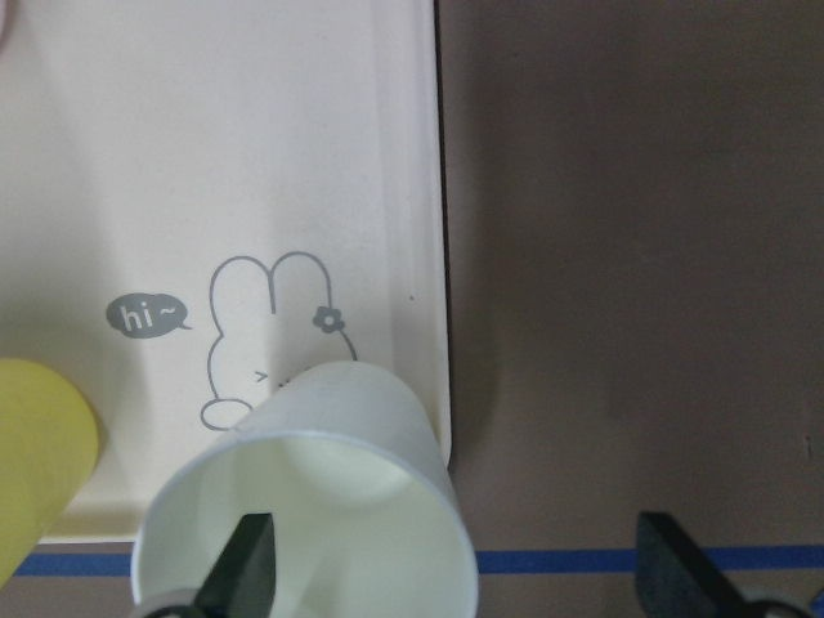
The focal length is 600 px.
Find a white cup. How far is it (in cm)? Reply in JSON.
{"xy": [339, 456], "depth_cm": 21.7}
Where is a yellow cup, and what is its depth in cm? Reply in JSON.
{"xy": [46, 419], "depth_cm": 18.5}
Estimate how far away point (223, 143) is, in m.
0.192
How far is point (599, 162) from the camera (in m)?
0.192
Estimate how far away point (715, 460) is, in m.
0.215
